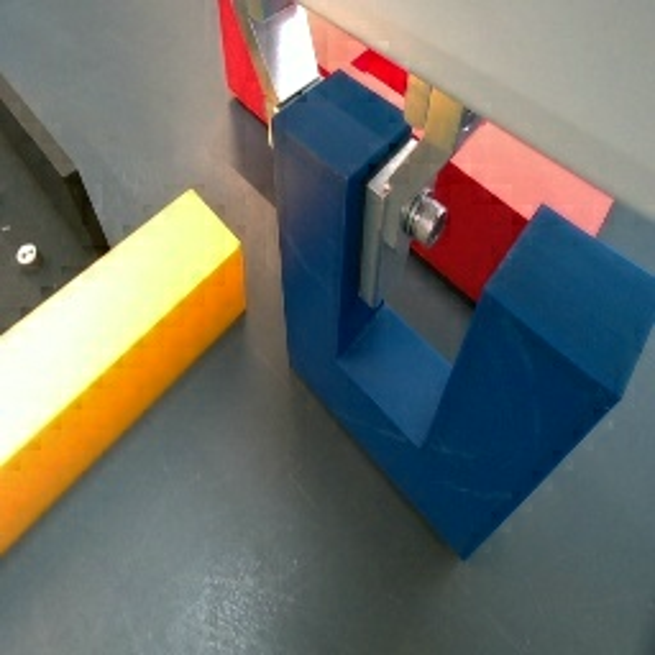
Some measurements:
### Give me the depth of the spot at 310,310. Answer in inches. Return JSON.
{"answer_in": 6.4}

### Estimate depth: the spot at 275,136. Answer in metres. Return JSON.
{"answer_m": 0.126}

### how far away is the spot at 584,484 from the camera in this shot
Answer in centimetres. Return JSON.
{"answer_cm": 17.9}

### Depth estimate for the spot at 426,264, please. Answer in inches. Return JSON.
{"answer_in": 8.9}

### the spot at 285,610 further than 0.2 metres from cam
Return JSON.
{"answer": false}

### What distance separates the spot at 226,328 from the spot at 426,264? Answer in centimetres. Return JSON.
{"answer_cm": 11.3}

